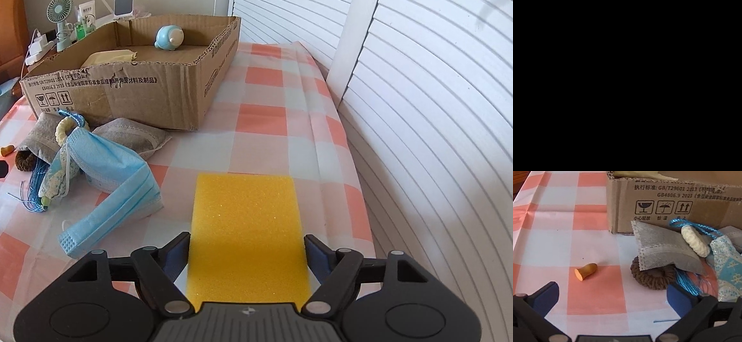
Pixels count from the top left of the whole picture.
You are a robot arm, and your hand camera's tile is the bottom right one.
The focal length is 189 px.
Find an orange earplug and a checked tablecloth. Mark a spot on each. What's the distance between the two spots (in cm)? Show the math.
Orange earplug: at (586, 271), depth ≈ 18.1 cm
Checked tablecloth: at (555, 222), depth ≈ 23.8 cm
Gap across the image ≈ 7.3 cm
Depth gap = 23.8 - 18.1 = 5.7 cm
Total distance = √(gap across the image² + depth gap²) = √(7.3² + 5.7²) = 9.3 cm
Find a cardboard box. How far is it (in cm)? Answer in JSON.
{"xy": [689, 202], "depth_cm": 19.8}
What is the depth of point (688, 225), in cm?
21.1
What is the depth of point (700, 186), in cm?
18.4
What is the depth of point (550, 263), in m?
0.19
